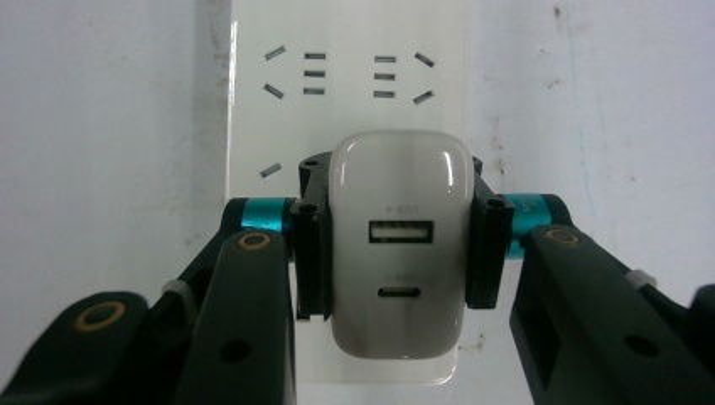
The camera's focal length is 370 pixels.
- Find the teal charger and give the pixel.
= not in this picture
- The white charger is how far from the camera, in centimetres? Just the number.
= 9.1
